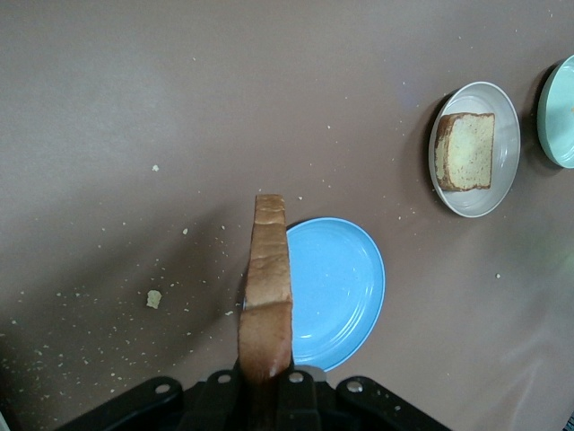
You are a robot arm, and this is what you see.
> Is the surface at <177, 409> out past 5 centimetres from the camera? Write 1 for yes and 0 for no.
1
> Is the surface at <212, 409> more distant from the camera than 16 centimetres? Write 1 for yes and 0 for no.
0
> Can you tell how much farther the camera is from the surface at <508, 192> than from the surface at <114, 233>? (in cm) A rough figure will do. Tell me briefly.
By about 26 centimetres.
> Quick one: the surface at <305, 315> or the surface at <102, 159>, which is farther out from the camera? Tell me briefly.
The surface at <305, 315> sits farther back.
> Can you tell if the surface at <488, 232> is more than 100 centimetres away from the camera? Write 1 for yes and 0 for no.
0
